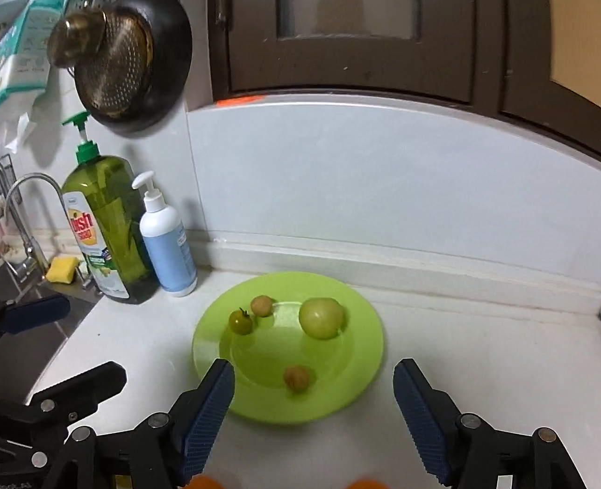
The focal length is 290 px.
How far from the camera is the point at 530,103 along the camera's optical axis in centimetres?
26.7

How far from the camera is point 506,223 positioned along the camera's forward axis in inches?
12.21

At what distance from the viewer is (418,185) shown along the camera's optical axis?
322 millimetres

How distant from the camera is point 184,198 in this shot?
412 mm

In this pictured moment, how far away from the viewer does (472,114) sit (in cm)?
29.7

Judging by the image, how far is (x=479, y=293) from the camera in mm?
357

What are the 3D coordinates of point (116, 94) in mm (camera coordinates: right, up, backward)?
(-243, 209, -289)

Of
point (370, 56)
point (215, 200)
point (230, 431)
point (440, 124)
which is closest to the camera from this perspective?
point (230, 431)

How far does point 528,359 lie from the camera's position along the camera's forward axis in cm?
26.6

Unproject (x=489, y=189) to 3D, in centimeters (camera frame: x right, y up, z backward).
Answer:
(22.9, 7.6, -29.7)

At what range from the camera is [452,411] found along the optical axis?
7.1 cm

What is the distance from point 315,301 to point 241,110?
0.245 m

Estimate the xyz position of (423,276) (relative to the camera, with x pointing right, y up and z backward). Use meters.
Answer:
(0.169, -0.041, -0.371)

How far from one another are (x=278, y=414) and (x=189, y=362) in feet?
0.438

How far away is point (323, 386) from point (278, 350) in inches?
2.79

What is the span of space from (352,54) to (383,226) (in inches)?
9.31

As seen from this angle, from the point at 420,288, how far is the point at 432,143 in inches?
7.95

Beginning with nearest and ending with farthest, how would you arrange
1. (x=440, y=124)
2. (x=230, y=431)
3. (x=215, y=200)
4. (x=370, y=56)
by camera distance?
(x=230, y=431) < (x=440, y=124) < (x=370, y=56) < (x=215, y=200)

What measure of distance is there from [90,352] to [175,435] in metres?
0.369

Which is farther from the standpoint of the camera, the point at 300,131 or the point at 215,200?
the point at 215,200

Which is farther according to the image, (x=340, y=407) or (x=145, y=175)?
(x=145, y=175)

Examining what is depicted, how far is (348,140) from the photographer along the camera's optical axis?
0.317 m

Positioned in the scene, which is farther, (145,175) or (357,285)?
(357,285)
